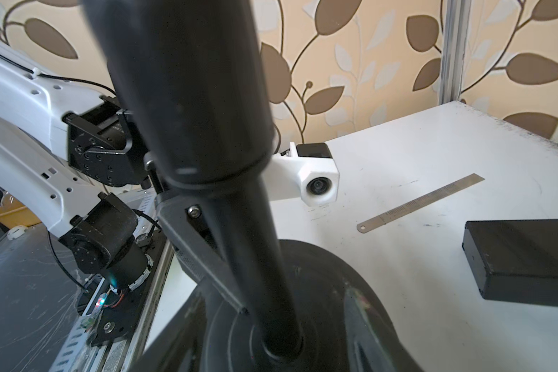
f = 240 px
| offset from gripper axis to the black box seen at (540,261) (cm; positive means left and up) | (-26.5, -9.5) |
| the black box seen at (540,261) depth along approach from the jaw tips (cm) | 11.3 |
